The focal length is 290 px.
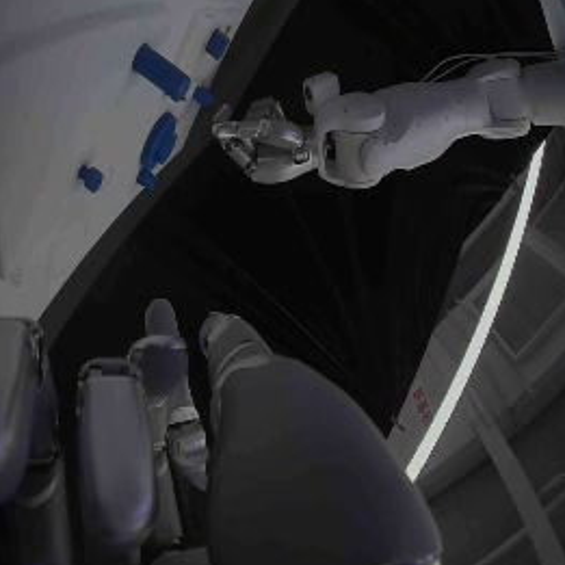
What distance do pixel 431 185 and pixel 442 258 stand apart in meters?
0.25

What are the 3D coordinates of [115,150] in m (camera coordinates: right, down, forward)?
(-0.130, -0.094, 0.211)

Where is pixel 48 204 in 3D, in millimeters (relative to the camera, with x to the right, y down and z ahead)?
(-141, -48, 145)

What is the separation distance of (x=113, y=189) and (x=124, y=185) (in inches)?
1.03

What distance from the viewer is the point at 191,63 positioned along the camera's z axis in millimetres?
272

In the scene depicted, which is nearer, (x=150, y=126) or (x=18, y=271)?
(x=18, y=271)

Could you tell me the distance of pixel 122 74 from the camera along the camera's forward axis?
15.3cm

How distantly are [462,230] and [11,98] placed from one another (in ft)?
4.75

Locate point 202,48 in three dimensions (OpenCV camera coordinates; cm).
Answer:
(-7.3, -20.1, 27.4)

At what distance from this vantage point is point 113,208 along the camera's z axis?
11.97 inches

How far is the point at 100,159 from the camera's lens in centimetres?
19.2

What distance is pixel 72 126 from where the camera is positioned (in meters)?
0.13

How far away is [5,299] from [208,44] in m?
0.27

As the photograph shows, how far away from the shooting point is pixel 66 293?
0.897ft

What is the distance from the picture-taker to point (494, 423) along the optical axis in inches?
63.16

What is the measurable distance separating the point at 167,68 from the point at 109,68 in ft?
0.12

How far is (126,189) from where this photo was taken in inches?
12.40

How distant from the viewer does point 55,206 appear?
6.13 inches

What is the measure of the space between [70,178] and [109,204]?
0.14 metres
